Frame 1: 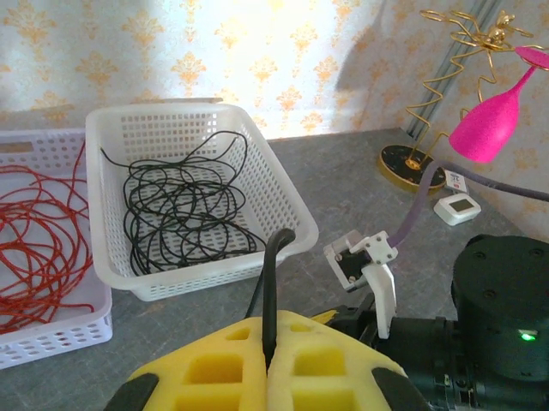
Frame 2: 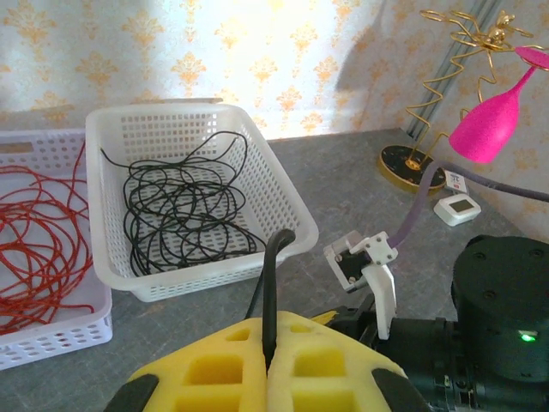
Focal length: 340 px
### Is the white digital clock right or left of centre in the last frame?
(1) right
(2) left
1

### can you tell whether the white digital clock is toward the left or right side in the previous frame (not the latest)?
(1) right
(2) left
1

